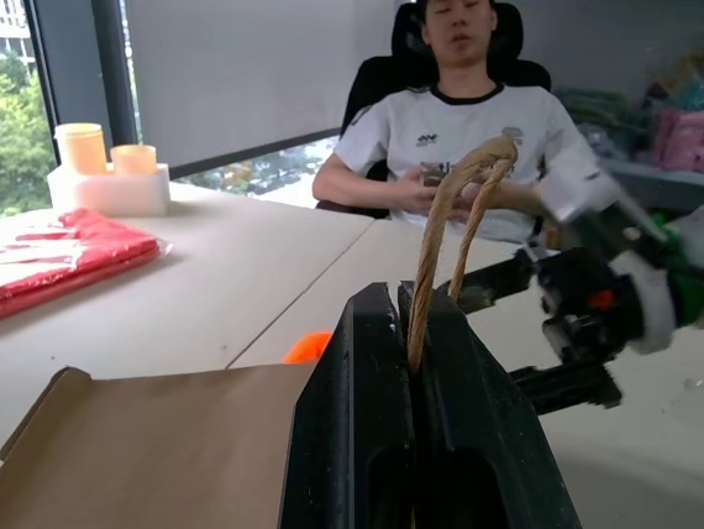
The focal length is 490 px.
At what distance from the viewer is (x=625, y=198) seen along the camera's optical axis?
25.0 cm

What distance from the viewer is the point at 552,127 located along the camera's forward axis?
1065 millimetres

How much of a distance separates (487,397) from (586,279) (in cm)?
20.2

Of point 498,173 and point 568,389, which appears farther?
point 568,389

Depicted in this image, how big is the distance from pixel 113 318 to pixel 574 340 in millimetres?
386

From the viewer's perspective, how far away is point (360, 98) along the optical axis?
1180mm

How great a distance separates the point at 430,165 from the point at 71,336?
0.83m

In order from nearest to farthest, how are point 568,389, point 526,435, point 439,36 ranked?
point 526,435 < point 568,389 < point 439,36

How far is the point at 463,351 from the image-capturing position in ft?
0.23

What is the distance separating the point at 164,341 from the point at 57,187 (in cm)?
36.0

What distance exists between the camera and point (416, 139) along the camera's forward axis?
110.0cm

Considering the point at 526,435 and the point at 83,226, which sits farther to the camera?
the point at 83,226

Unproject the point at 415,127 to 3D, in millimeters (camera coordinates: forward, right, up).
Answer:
(1103, 142, 305)

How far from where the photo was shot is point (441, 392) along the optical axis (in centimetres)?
6.3

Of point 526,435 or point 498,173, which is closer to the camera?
point 526,435

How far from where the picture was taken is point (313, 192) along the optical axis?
1158 mm

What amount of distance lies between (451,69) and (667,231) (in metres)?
0.92

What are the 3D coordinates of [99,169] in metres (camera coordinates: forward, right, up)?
(0.661, -0.344, 0.129)

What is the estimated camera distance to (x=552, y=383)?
0.23 meters

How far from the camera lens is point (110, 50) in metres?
0.92

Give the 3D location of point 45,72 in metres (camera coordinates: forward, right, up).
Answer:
(0.958, -0.609, 0.382)

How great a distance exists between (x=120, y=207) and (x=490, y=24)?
0.82 m

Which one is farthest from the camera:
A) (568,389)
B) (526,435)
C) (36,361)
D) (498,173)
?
(36,361)
